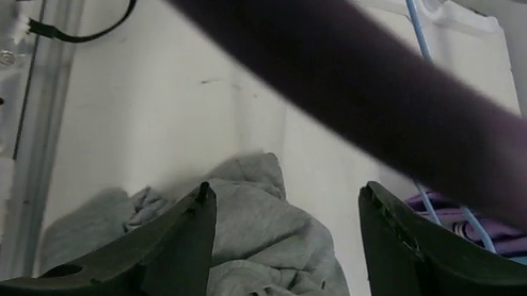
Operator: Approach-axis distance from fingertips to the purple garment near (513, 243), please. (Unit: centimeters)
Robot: about 8.8 centimeters
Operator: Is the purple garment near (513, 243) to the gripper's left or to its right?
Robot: right
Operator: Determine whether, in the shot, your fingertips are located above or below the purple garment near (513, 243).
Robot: above
